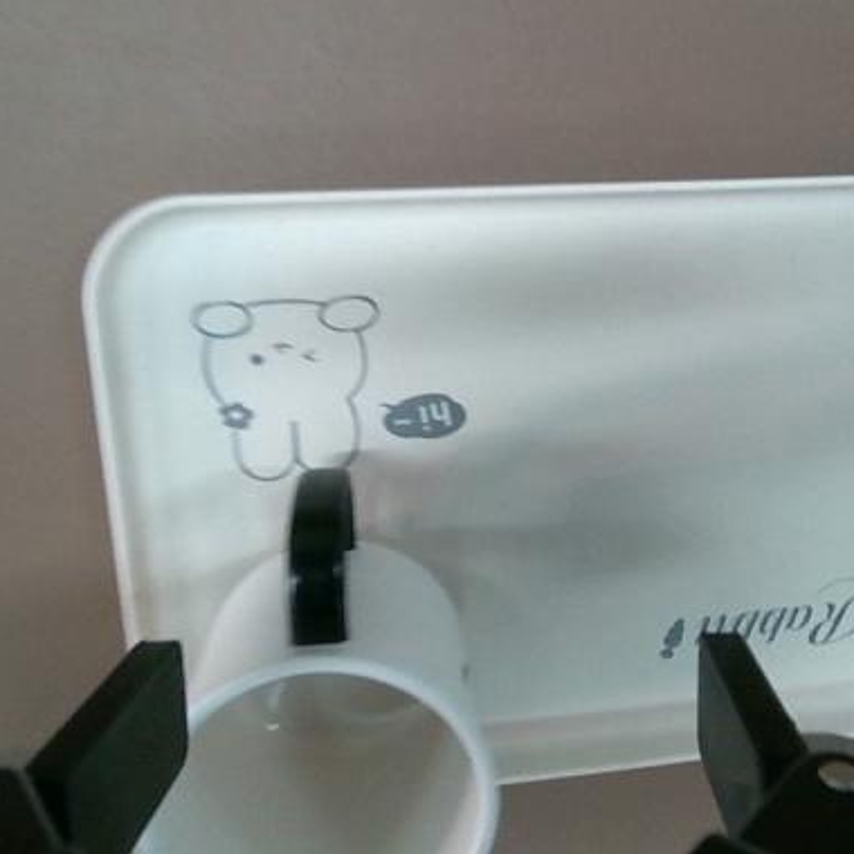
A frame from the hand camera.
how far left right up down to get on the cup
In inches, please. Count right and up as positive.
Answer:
-2.0, -4.1
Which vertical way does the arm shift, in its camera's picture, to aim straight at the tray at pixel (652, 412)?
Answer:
up
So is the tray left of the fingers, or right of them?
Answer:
right
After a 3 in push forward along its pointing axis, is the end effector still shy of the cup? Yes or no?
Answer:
Yes.
